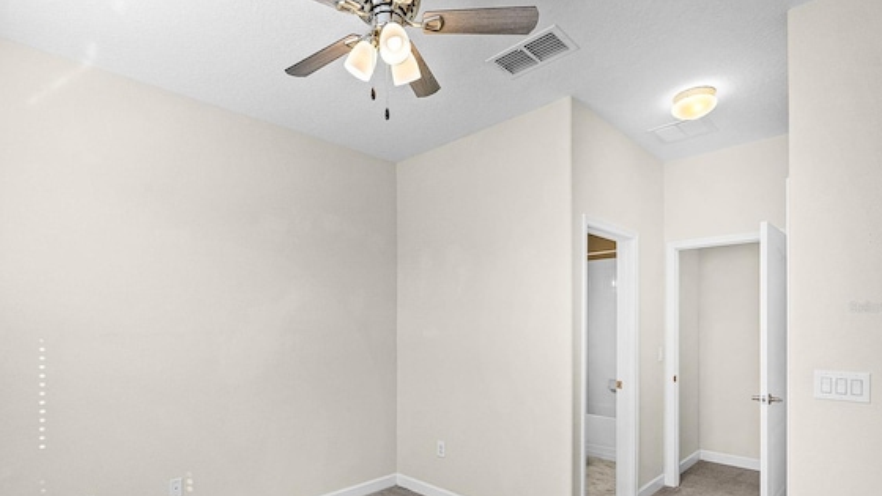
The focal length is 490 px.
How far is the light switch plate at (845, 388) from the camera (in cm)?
200.0
